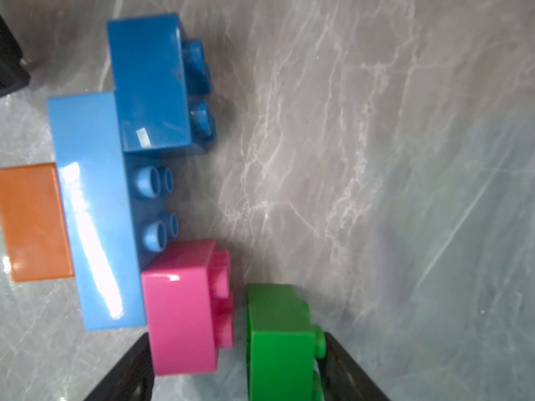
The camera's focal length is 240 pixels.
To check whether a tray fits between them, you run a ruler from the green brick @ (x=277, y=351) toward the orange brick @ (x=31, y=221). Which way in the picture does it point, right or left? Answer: Left.
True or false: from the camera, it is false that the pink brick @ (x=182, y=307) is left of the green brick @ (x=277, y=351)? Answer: False.
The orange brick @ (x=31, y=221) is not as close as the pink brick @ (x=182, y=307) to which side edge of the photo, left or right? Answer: Right.
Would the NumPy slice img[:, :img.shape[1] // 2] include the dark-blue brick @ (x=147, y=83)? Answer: Yes.
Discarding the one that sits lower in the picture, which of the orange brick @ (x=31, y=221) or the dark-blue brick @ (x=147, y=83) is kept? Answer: The dark-blue brick.
